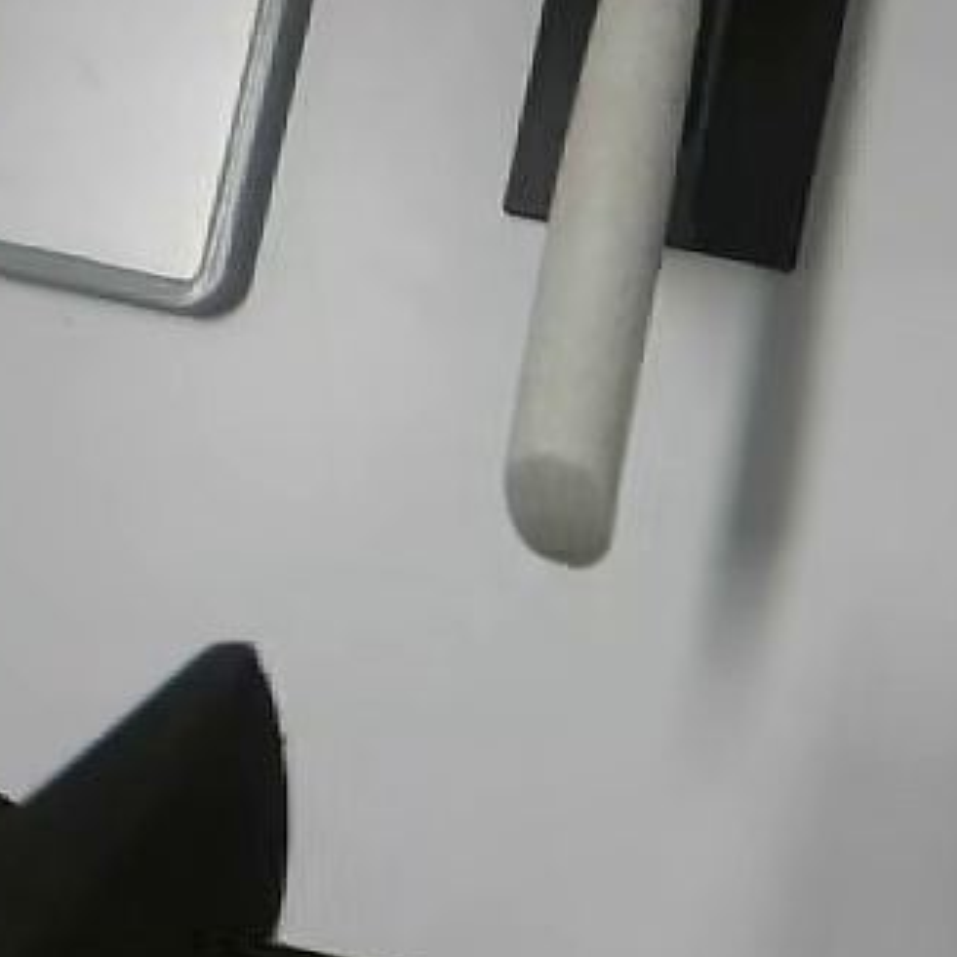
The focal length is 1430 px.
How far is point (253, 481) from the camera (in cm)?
37.7
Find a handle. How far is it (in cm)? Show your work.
Position in the image: (613, 197)
Endpoints: (561, 170), (670, 189)
Apparent size = √((670 - 561)² + (189 - 170)²) = 111 px
Real size ≈ 1.8 cm
Distance = focal length · real size / apparent size = 1430 · 1.8 / 111 = 23.2 cm
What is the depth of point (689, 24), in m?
0.248
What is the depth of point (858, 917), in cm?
37.4
